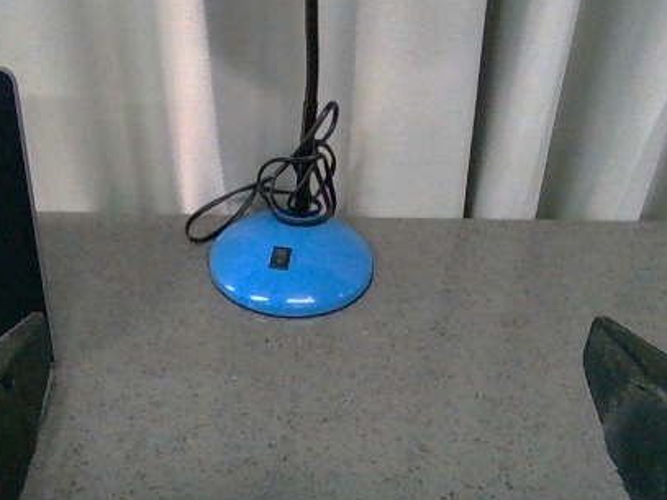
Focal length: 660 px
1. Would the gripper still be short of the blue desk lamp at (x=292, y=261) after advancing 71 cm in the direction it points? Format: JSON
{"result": false}
